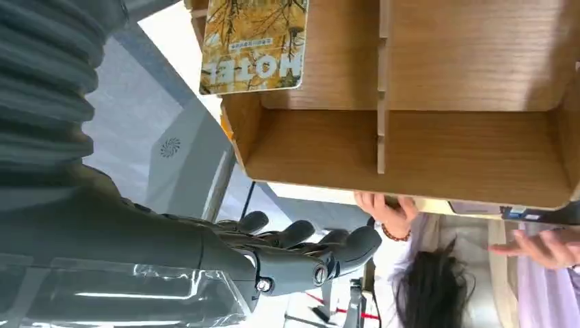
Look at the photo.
* **Euclidean distance the spot at pixel (566, 110) to the spot at pixel (210, 170) (centimetres):** 123.1
* **the spot at pixel (210, 170) depth (from camera) (centimetres):** 128.5
* **direct distance the spot at pixel (400, 162)–the spot at pixel (360, 182) (centimetres):** 2.8
* **the spot at pixel (566, 110) camera distance (centimetres):** 16.1
* **depth to the spot at pixel (360, 182) (centimetres):** 18.8
* **closest to lens, the spot at pixel (159, 109) or the spot at pixel (400, 162):** spot at pixel (400, 162)
* **camera depth of the spot at pixel (557, 107) (centimetres):** 16.9
* **the spot at pixel (447, 42) depth (centimetres):** 16.5
